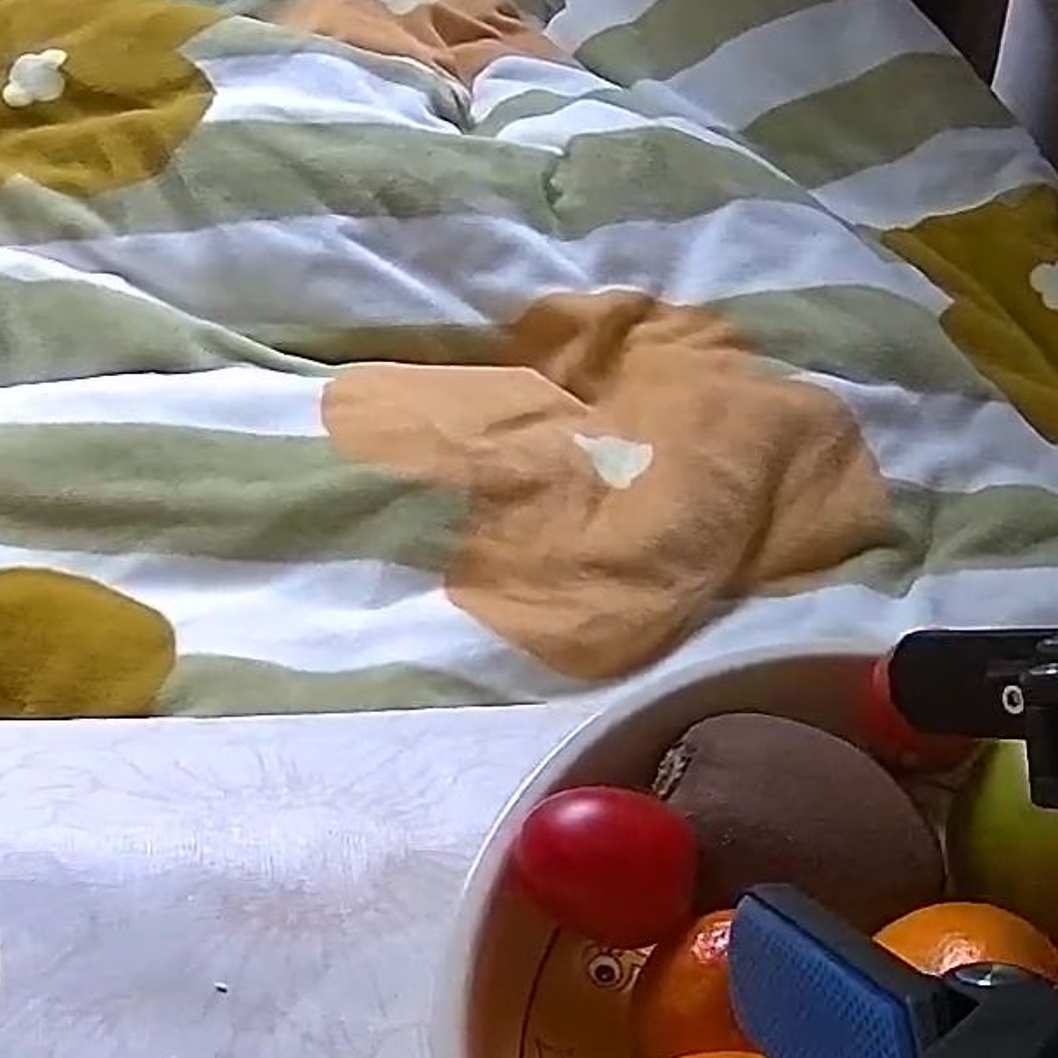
Query: Drawing a vertical line through the small red tomato at pixel [601, 863], how many of the brown kiwi and the small red tomato at pixel [601, 863] lie strictly to its left in the picture: one or none?
a. one
b. none
Result: b
Query: The brown kiwi is not as close as the small red tomato at pixel [601, 863] to which side edge of the photo, left or right?
a. right
b. left
Result: b
Query: Which half of the photo, right or left, would you crop off to get rid of the part of the flowery cloth at pixel [125, 849]?
a. right
b. left
Result: b
